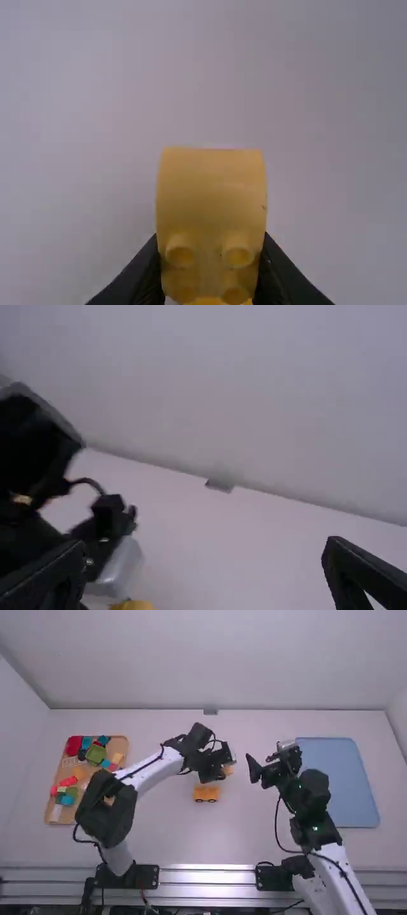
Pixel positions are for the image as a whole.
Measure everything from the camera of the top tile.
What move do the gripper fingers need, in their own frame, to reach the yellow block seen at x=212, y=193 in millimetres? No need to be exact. right by 0 millimeters, up by 29 millimeters and back by 7 millimeters
